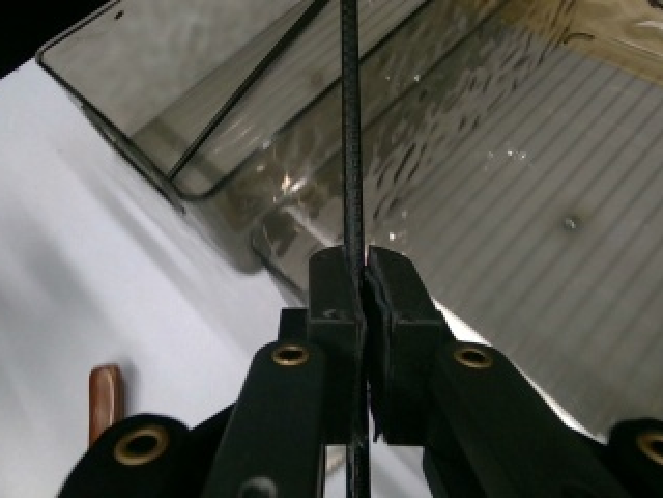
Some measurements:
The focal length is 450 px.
Determine whether pixel column 589, row 162 is positioned at a distance of less than 50 cm from the camera. Write 1 for yes and 0 for no. 1
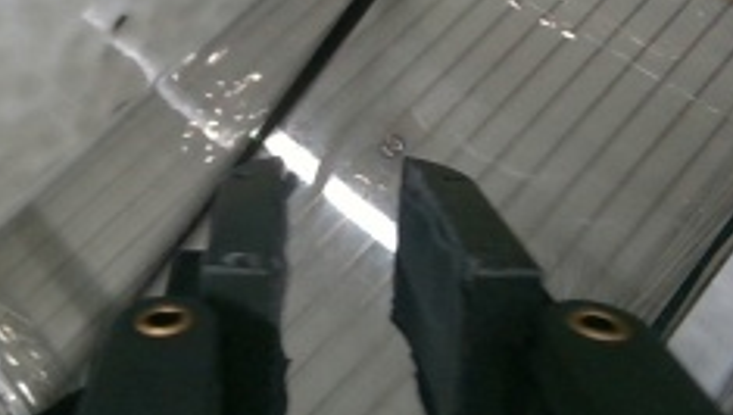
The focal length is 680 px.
Determine whether pixel column 269, row 54 is positioned at a distance of less than 10 cm from the camera. Write 1 for yes and 0 for no. 0
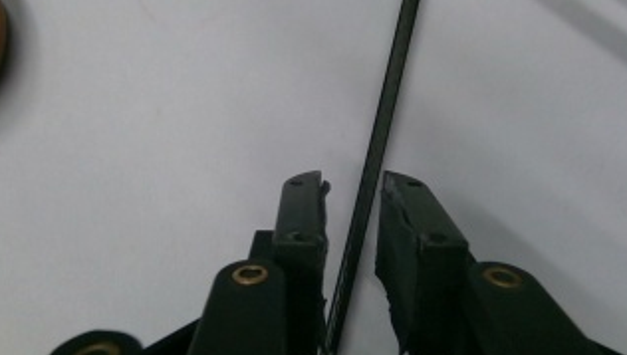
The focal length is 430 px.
Determine whether pixel column 223, row 46 is positioned at a distance of less than 6.8 cm from the camera. Write 1 for yes and 0 for no. 0
